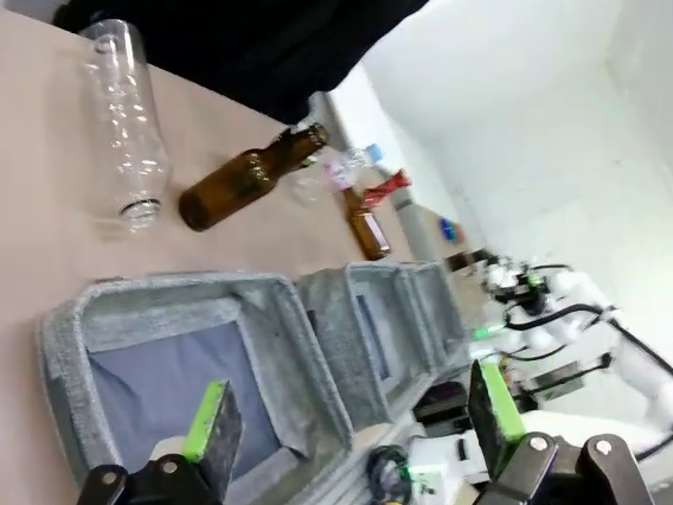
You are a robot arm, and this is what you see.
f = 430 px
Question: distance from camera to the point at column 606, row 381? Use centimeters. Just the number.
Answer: 297

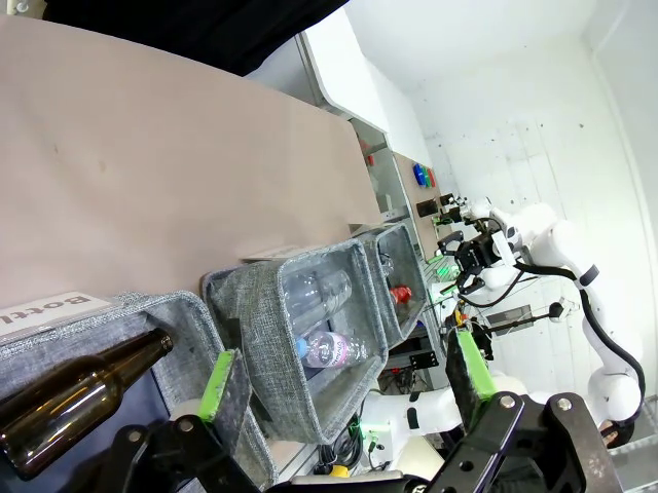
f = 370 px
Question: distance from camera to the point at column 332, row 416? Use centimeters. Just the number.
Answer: 45

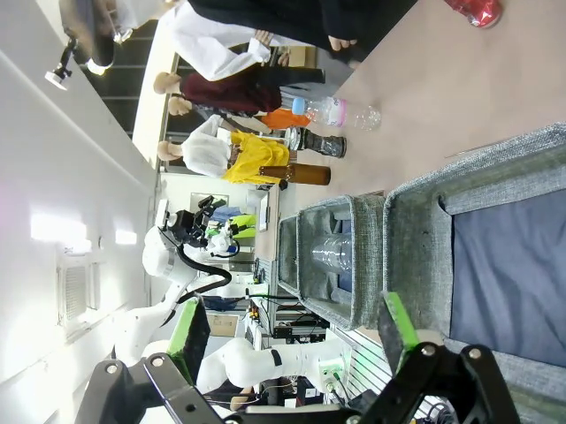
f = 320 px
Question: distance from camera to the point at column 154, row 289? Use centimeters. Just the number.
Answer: 543

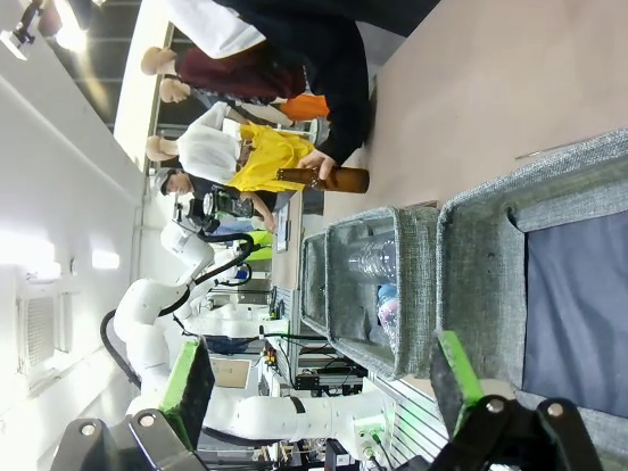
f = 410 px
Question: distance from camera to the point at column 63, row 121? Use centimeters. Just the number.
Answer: 283

